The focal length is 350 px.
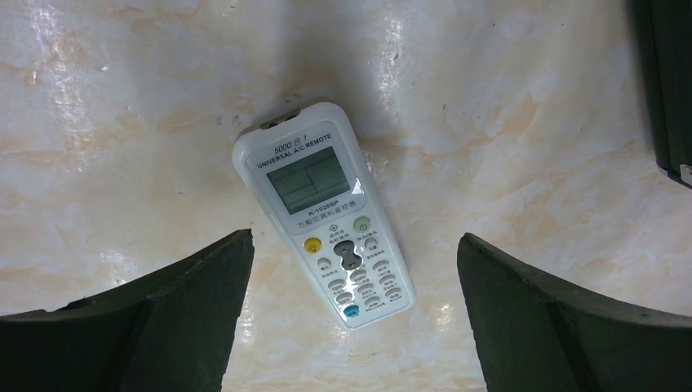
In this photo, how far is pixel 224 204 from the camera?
0.171 meters

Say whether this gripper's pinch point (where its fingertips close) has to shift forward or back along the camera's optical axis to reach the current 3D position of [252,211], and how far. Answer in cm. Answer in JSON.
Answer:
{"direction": "forward", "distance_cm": 2.7}

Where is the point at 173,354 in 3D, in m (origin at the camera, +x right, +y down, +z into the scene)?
(-0.045, 0.040, 0.088)

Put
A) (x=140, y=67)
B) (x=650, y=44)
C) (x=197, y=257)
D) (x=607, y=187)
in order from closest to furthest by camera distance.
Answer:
(x=197, y=257) < (x=140, y=67) < (x=650, y=44) < (x=607, y=187)

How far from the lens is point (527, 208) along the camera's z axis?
0.212 meters

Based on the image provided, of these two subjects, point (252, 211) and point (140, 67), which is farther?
point (252, 211)

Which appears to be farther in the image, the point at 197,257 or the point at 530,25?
the point at 530,25

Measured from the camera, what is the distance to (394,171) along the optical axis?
0.180m

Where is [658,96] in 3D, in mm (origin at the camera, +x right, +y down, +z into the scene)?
(148, -48, 169)

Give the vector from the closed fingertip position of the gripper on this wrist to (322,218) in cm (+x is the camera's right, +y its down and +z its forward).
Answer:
(-1.3, -0.9, 0.9)

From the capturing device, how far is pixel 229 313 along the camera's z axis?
125 mm

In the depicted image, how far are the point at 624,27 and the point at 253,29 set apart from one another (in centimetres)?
16.8

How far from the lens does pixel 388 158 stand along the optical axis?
0.175 meters

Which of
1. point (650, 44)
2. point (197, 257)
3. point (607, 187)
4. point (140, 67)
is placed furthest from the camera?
point (607, 187)

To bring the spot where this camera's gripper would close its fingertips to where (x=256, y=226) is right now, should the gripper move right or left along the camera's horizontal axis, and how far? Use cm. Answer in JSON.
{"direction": "left", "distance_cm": 4.9}

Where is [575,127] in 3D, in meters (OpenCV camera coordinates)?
(0.120, -0.037, 0.188)

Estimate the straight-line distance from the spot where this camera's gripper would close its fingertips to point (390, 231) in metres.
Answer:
0.031

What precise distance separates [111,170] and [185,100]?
0.154 ft

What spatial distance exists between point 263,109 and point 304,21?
0.039 m

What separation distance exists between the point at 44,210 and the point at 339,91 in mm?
141

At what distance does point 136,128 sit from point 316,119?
0.076m

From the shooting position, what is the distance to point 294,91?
0.149 m

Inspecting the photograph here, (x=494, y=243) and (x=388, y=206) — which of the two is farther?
(x=494, y=243)

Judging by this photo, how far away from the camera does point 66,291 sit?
0.587ft

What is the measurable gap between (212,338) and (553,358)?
0.311 feet

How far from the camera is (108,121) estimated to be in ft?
0.463

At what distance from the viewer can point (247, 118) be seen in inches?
5.97
